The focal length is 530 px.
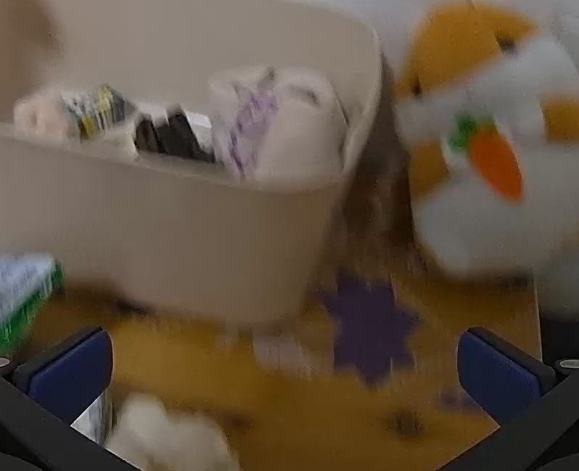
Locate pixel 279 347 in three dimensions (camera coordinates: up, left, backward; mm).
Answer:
(-59, 5, -286)

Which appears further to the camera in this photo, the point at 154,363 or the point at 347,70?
the point at 347,70

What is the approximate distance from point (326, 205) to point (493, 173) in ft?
0.356

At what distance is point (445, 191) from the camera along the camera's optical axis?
294 millimetres

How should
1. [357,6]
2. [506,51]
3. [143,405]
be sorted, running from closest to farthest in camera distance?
[143,405], [506,51], [357,6]

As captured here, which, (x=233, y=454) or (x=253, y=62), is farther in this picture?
(x=253, y=62)

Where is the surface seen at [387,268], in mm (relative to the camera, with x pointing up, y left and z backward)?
(-21, -61, -336)

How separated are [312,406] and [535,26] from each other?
0.806 ft

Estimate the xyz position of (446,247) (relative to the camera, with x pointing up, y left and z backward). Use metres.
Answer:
(-0.008, -0.091, -0.310)

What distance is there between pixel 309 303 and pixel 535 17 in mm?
230

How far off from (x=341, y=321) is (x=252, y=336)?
0.168ft

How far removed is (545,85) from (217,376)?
23.2 cm

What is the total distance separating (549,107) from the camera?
0.265 meters

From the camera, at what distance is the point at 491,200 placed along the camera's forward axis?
28.1cm

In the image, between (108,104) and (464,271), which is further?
(108,104)

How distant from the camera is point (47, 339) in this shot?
0.883ft

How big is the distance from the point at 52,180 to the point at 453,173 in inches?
7.98

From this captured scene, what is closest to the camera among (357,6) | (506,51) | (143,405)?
(143,405)

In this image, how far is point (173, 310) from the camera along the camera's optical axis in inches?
11.09

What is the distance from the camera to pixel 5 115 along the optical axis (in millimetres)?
378

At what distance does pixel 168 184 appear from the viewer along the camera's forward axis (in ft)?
0.676

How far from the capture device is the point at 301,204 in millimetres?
213

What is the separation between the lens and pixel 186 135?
344 millimetres
